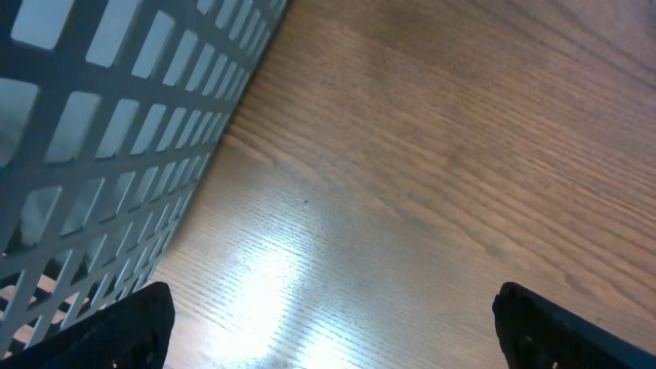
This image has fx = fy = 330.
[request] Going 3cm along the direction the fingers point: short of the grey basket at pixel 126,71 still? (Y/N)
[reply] Y
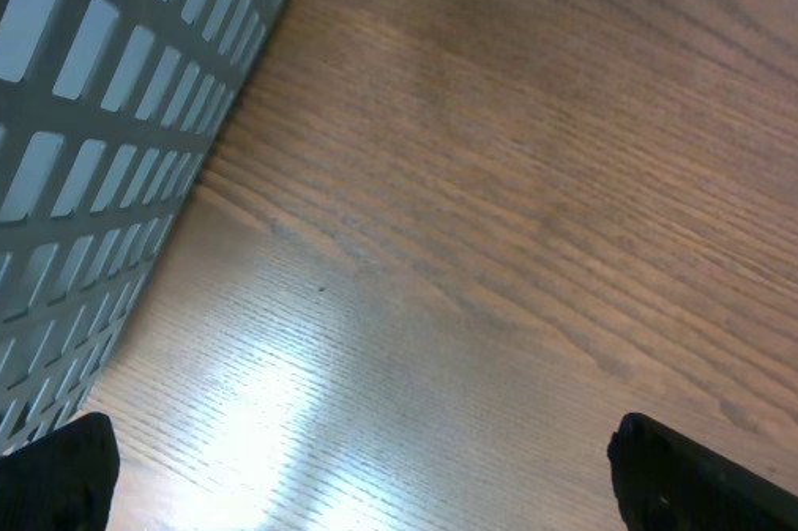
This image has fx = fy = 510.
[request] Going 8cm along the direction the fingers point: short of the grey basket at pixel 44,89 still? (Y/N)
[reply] N
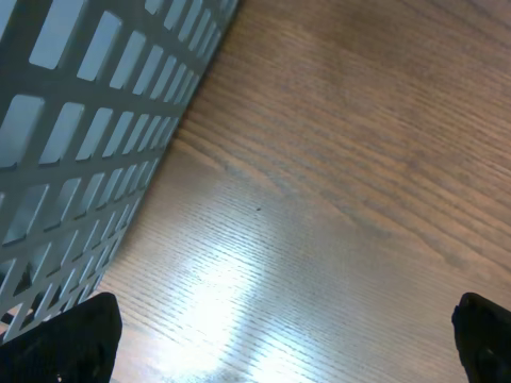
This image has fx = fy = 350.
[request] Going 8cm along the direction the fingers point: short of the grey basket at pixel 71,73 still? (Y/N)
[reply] N
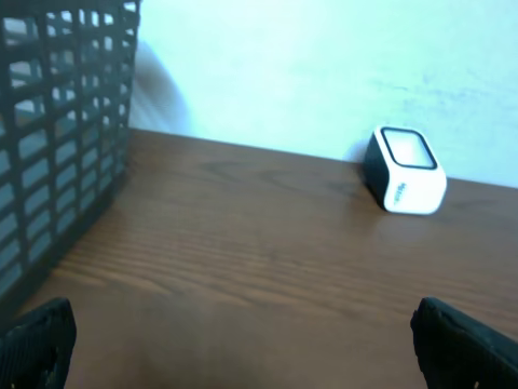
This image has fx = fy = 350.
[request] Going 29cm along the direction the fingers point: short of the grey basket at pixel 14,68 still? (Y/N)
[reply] N
